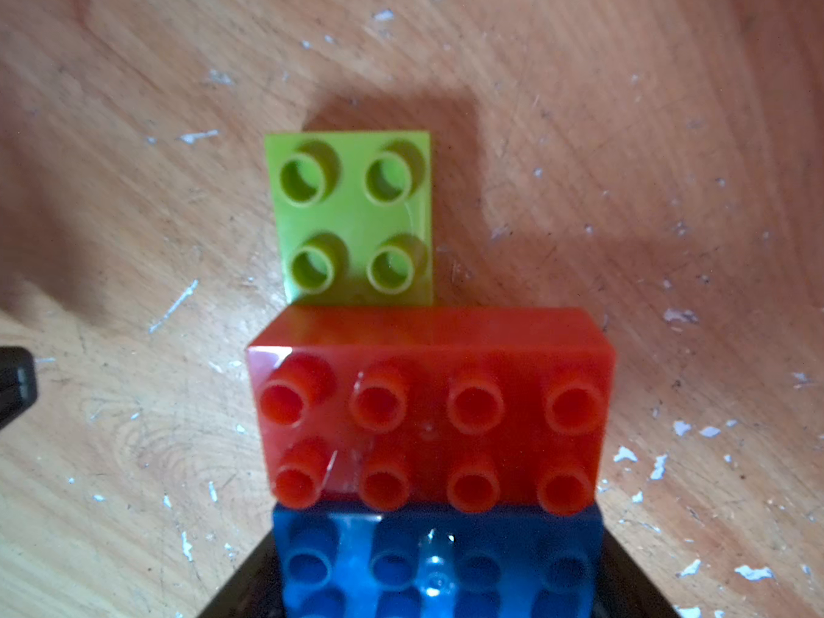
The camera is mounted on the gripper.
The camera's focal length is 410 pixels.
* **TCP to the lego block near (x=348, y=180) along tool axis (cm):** 2.0
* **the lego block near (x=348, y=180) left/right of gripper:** left
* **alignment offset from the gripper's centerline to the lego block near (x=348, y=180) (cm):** 1.9 left, then 7.3 up
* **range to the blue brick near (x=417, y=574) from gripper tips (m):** 0.014
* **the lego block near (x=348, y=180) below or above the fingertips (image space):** above
